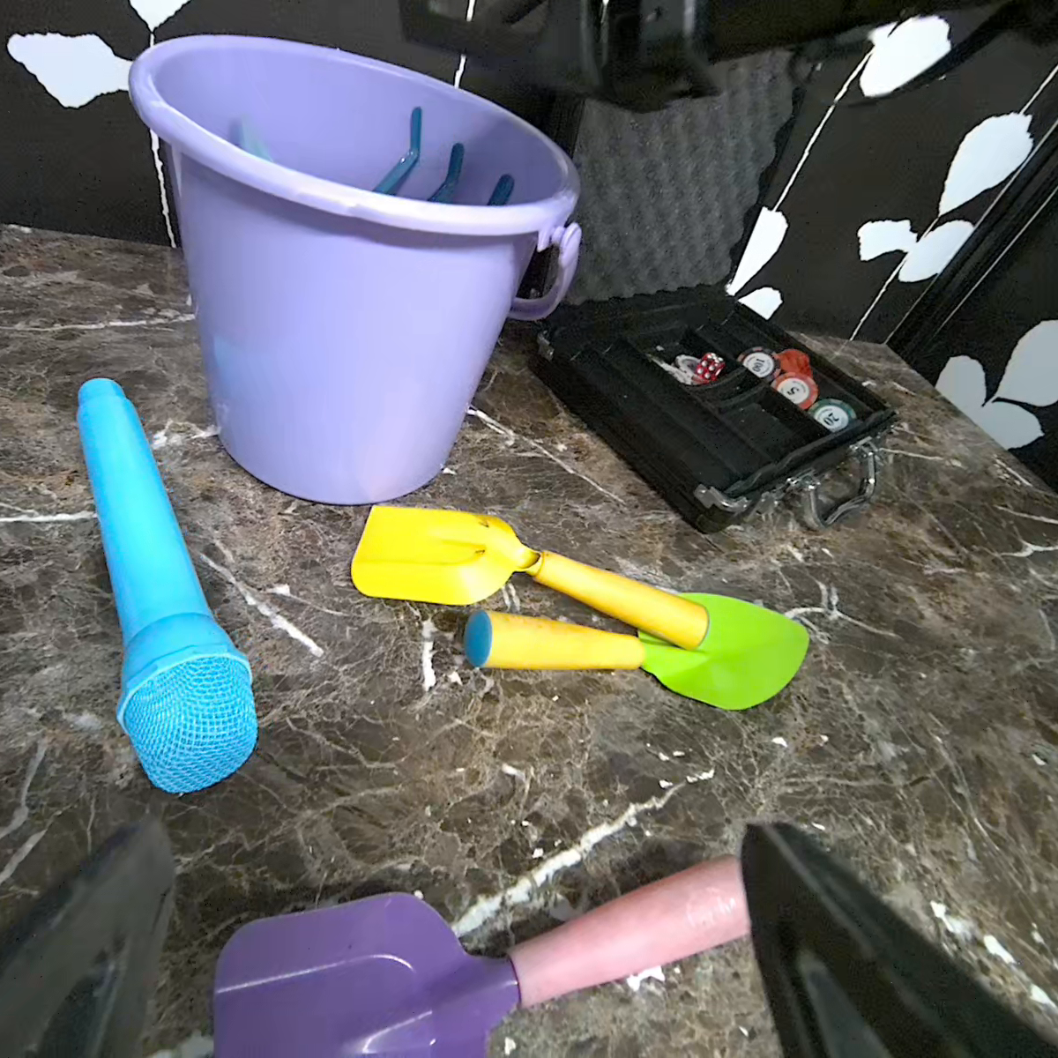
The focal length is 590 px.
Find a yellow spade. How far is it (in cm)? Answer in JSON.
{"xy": [428, 556], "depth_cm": 31.7}
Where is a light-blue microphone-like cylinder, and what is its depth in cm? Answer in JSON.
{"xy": [188, 707], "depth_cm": 21.3}
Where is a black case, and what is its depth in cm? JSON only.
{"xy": [723, 446], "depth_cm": 46.7}
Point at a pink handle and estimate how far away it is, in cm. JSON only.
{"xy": [670, 920], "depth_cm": 22.1}
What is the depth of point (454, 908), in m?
0.232
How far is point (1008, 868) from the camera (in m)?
0.301
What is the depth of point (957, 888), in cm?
28.6
